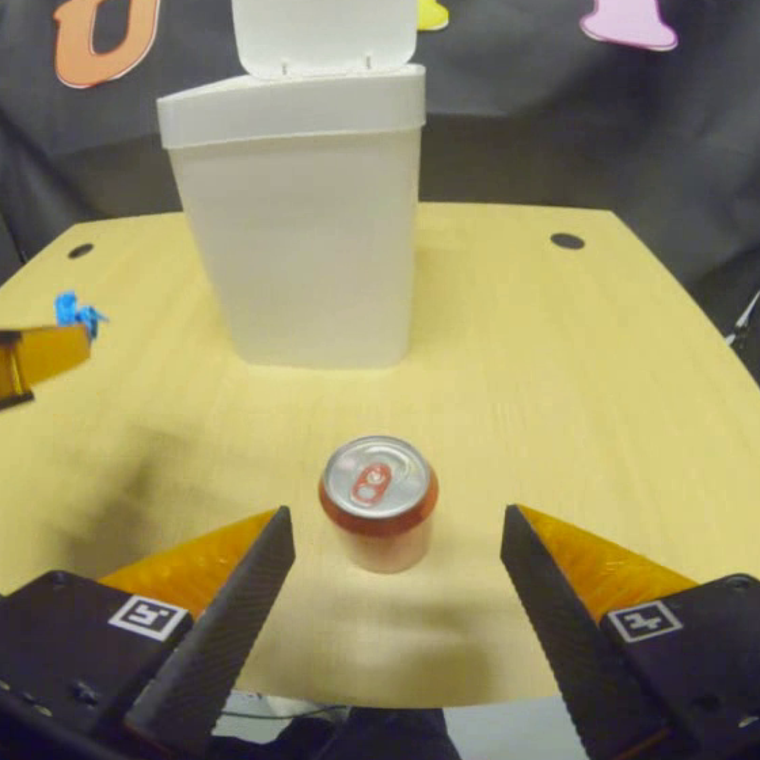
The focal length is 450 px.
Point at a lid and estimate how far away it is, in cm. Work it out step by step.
Pixel: (379, 481)
Endpoints: (320, 485), (436, 485)
Size in the image = 436 - 320 = 116 px
True size ~ 5.1 cm
Depth = focal length * true size / size in the image = 450 * 5.1 / 116 = 19.8 cm
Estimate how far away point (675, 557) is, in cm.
23.7
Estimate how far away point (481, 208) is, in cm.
68.2
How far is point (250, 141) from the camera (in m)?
0.248
